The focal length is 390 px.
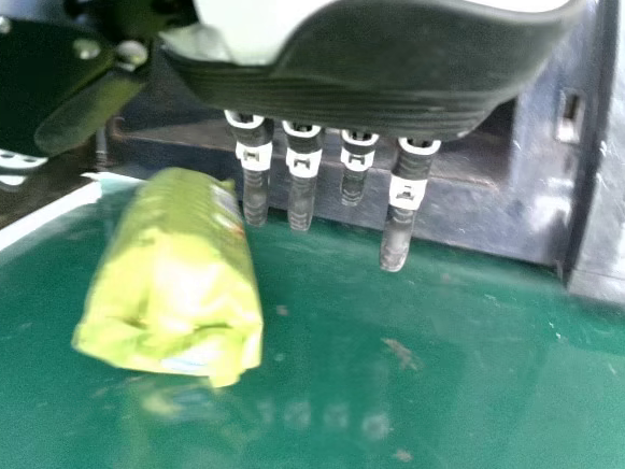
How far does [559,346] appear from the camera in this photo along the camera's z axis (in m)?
0.151

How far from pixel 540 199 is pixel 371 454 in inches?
6.39

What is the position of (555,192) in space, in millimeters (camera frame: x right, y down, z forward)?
(133, -21, 189)

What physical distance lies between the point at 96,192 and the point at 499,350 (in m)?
0.325

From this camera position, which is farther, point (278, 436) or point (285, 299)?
point (285, 299)

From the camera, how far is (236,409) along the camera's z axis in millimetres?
125

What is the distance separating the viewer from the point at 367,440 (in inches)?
4.48

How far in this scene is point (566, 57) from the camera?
161 millimetres

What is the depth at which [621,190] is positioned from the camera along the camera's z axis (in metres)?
0.143

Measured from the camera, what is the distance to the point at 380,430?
117mm

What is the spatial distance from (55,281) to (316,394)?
6.21 inches

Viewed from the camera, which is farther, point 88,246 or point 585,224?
point 88,246

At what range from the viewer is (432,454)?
0.107m

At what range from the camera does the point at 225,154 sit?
285 millimetres

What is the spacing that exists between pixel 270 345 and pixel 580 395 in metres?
0.127

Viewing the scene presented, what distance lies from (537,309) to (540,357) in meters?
0.042

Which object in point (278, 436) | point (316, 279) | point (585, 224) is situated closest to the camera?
point (278, 436)

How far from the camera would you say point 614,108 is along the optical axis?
0.133 meters

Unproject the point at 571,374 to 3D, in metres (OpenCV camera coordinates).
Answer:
(0.105, 0.060, 0.133)

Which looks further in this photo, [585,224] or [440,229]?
[440,229]

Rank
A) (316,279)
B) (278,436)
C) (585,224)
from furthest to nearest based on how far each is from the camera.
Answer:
(316,279) > (585,224) > (278,436)

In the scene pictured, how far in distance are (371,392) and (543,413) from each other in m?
0.064

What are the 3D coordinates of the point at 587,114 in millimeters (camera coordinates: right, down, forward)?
(141, -59, 164)
